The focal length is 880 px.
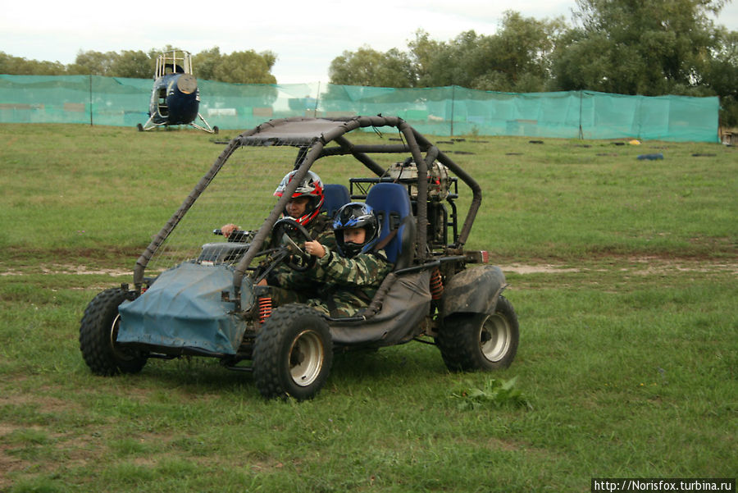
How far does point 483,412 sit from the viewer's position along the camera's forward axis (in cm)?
639

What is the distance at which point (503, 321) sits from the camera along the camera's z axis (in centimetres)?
812

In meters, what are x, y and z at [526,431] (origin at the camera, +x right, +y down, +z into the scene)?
(1.07, 1.25, 5.97)

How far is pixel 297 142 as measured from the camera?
7.05 metres

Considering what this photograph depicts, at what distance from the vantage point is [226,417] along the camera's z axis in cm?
607

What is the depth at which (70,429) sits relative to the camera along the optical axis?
19.0 ft

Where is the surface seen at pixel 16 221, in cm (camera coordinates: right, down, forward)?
(-663, -48, 1661)

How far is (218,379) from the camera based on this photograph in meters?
7.25

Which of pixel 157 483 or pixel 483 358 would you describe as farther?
pixel 483 358

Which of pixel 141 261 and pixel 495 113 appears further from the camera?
pixel 495 113

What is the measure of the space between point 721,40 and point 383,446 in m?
57.3

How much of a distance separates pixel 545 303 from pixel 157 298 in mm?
5875

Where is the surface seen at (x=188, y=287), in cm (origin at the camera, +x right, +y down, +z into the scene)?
(-134, 30, 655)

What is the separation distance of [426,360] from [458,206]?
11576 mm

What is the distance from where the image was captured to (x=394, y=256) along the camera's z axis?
7363mm

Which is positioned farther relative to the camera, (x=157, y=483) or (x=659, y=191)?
(x=659, y=191)

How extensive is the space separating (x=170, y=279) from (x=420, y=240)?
82.3 inches

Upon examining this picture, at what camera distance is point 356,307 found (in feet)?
23.5

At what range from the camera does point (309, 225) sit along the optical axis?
25.0 feet

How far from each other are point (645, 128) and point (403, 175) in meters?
33.7

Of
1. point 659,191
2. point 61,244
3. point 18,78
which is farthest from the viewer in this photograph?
point 18,78

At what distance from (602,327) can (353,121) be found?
395cm

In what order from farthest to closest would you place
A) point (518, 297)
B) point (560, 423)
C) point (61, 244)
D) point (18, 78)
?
point (18, 78) > point (61, 244) > point (518, 297) > point (560, 423)
